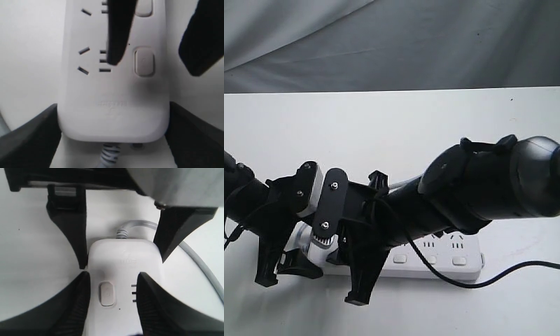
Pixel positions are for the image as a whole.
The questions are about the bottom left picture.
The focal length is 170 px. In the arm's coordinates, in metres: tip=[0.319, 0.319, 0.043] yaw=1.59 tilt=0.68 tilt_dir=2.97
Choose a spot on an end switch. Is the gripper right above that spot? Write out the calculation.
End switch: at (106, 294)
Spot straight below the gripper: (108, 294)
Error right in the picture ≈ -0.001 m
Error up in the picture ≈ 0.000 m
Picture right, in the arm's axes = (cos(yaw), sin(yaw)) = (cos(1.59), sin(1.59)) = (-0.019, 1.000)
Picture up, in the arm's axes = (-sin(yaw), cos(yaw)) = (-1.000, -0.019)
Move = error right × picture right + error up × picture up = -0.001 × (-0.019, 1.000) + 0.000 × (-1.000, -0.019) = (0.000, -0.001) m
Goal = tip + move = (0.319, 0.319) + (0.000, -0.001) = (0.319, 0.318) m
Distance to move = √(0.000² + (-0.001)²) = 0.001 m
Lined up (within 0.02 m)? 0.001 < 0.02, so yes
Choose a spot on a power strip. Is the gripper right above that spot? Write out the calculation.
Power strip: at (123, 255)
Spot straight below the gripper: (108, 294)
Error right in the picture ≈ 0.013 m
Error up in the picture ≈ 0.034 m
Picture right, in the arm's axes = (cos(yaw), sin(yaw)) = (cos(1.59), sin(1.59)) = (-0.019, 1.000)
Picture up, in the arm's axes = (-sin(yaw), cos(yaw)) = (-1.000, -0.019)
Move = error right × picture right + error up × picture up = 0.013 × (-0.019, 1.000) + 0.034 × (-1.000, -0.019) = (-0.034, 0.012) m
Goal = tip + move = (0.319, 0.319) + (-0.034, 0.012) = (0.285, 0.331) m
Distance to move = √((-0.034)² + 0.012²) = 0.036 m
Lined up (within 0.02 m)? 0.036 ≥ 0.02, so no
